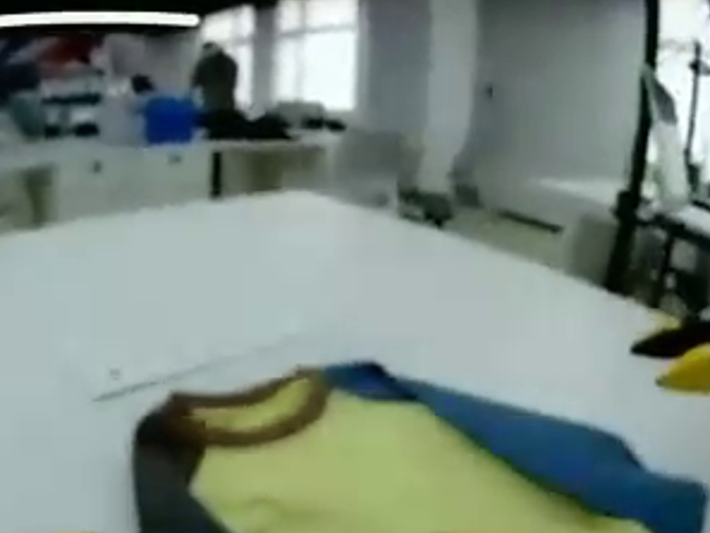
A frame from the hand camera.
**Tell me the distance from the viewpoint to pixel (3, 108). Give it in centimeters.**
448.4 cm.

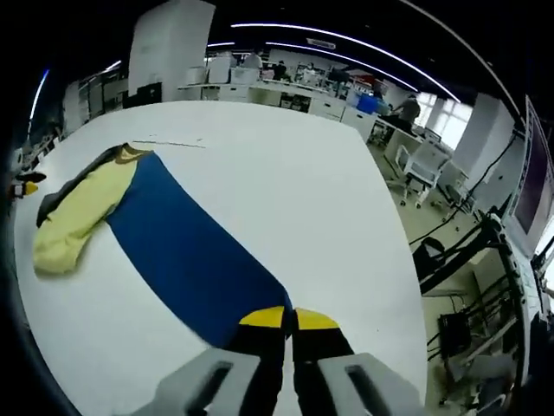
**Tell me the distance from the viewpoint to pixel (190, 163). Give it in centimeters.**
31.5 cm.

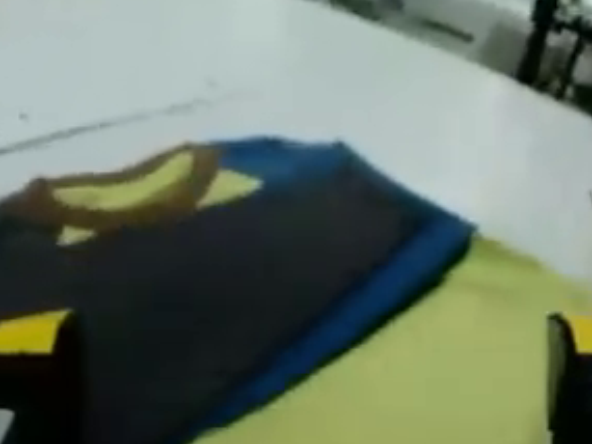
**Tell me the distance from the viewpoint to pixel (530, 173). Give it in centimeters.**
38.9 cm.

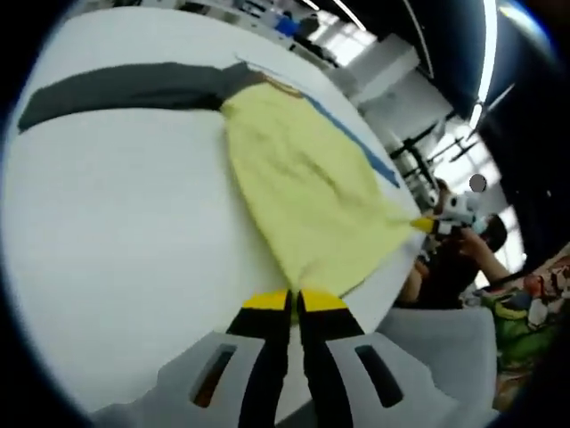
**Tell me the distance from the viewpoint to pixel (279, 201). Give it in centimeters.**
16.5 cm.

